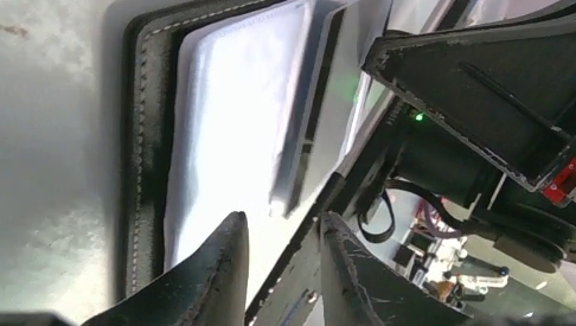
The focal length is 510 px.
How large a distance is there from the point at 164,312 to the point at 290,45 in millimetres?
103

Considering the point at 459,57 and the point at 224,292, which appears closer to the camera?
the point at 224,292

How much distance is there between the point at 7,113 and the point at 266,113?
0.278 ft

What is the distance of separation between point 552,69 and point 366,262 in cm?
13.5

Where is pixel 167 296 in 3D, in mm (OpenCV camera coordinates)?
(-20, 22, 85)

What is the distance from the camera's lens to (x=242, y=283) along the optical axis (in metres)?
0.123

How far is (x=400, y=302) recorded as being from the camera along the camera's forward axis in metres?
0.081

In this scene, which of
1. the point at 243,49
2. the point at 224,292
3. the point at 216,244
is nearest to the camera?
the point at 224,292

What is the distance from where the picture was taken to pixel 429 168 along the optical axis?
32.8cm

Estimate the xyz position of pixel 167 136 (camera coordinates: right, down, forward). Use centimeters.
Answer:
(-3.0, -0.6, 12.6)

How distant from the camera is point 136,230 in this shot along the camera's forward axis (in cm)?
13.4

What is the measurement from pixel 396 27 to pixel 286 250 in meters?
0.134

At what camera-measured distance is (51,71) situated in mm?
95

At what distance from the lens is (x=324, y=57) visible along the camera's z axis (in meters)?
0.184

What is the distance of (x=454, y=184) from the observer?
322 millimetres

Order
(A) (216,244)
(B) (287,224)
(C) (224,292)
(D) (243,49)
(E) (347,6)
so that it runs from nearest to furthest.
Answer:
(C) (224,292), (A) (216,244), (D) (243,49), (E) (347,6), (B) (287,224)

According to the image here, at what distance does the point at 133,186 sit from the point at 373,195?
237 mm

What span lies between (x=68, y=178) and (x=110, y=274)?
0.041 metres

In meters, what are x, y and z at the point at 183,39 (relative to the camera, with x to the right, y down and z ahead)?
(-0.024, -0.028, 0.115)

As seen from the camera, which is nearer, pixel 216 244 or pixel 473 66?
pixel 216 244

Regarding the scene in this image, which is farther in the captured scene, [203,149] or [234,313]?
[203,149]

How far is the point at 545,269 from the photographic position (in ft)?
0.947

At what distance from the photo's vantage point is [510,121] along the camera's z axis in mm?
200
